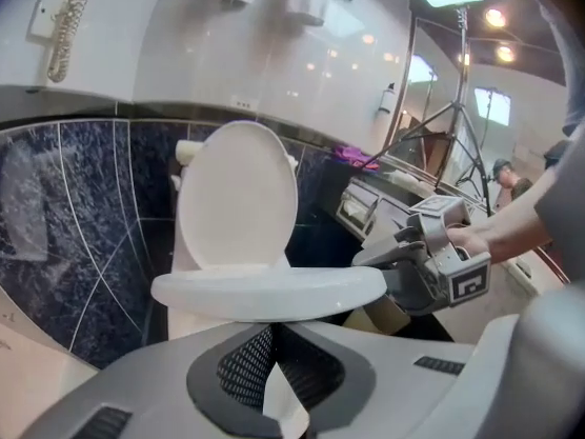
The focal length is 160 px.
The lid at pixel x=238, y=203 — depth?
17.9 inches.

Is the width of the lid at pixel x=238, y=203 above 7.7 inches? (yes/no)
Yes.

